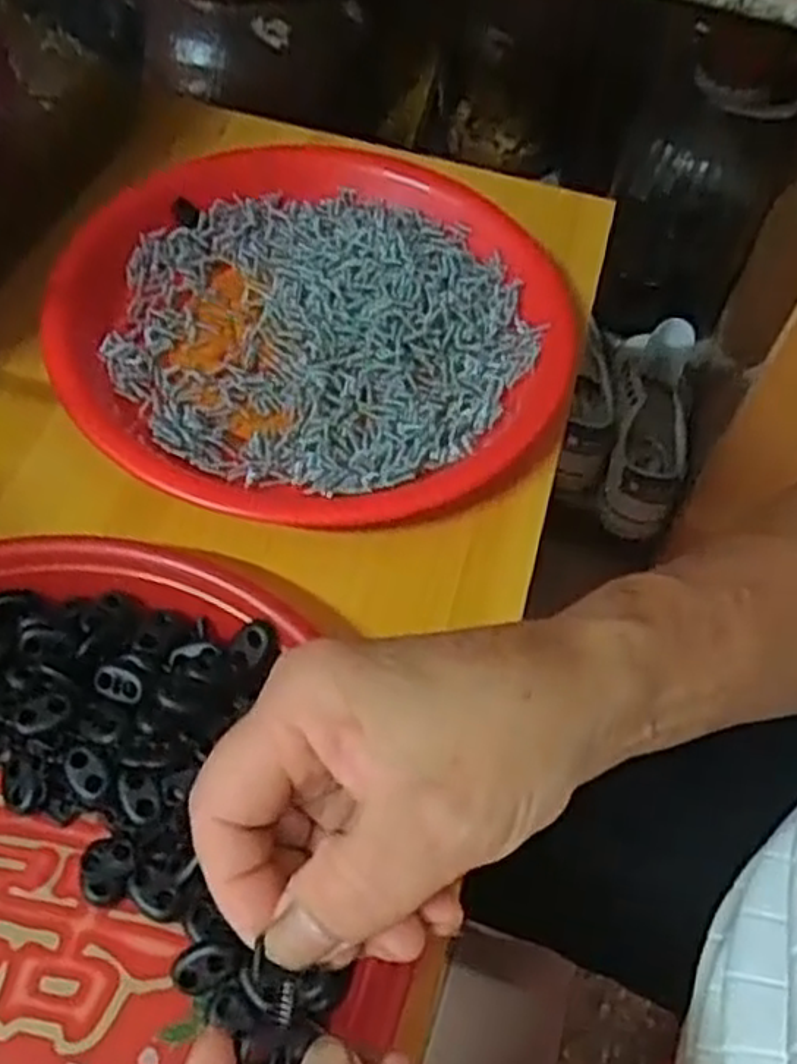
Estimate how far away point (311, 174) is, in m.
0.420
